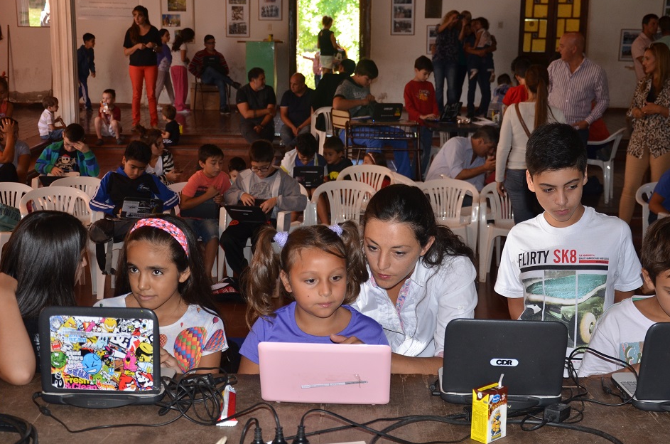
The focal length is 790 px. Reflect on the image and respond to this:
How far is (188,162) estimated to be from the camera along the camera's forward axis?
9726mm

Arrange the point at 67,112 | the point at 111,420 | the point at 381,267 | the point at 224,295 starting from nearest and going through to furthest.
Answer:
the point at 111,420
the point at 381,267
the point at 224,295
the point at 67,112

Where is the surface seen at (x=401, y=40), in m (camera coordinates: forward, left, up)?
(13.92, -1.18, 3.22)

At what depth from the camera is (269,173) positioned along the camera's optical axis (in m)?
5.89

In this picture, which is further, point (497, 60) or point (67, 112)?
point (497, 60)

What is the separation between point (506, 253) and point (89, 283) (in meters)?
3.89

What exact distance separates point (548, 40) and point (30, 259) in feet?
42.2

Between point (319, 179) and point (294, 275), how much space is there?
399 cm

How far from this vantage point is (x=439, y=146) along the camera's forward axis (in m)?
10.7

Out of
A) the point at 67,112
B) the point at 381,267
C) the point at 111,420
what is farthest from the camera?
the point at 67,112

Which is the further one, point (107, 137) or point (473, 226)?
point (107, 137)

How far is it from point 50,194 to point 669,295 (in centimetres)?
439

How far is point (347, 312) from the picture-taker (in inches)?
90.4

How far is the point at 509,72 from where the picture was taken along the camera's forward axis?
14.0m

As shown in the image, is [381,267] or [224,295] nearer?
[381,267]

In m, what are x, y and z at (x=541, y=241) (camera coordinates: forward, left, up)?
(2.54, -0.67, -0.06)

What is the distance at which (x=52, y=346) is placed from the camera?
73.6 inches

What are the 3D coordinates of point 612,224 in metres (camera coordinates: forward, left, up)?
(2.55, -0.90, -0.01)

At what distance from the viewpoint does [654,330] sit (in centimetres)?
180

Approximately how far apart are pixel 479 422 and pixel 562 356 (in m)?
0.26

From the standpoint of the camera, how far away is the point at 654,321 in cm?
224

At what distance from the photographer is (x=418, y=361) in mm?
2216

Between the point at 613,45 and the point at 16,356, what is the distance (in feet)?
43.9
